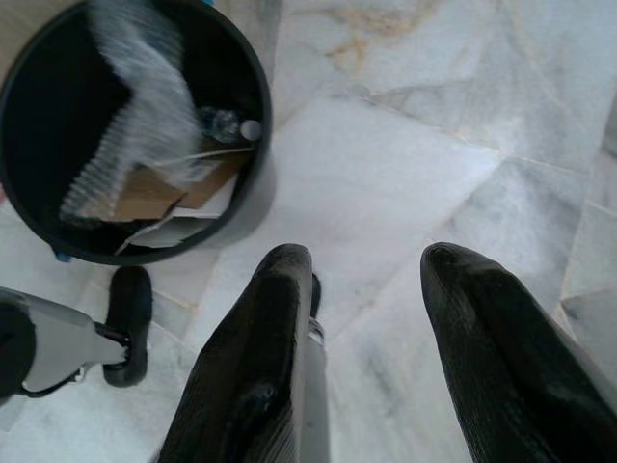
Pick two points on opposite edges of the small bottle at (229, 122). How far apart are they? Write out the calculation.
Actual size ≈ 4.1 cm
Endpoints: (226, 142), (232, 110)
Size in the image = √((232 - 226)² + (142 - 110)²) = 33 px
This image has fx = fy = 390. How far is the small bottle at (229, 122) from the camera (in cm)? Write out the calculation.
Depth = focal length × actual size / size in the image = 390 × 4.1 / 33 = 48.5 cm
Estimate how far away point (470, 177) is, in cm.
64.1
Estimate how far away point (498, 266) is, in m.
0.075
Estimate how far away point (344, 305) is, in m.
0.638
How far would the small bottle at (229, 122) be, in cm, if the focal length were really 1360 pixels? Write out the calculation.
Depth = focal length × actual size / size in the image = 1360 × 4.1 / 33 = 169.0 cm
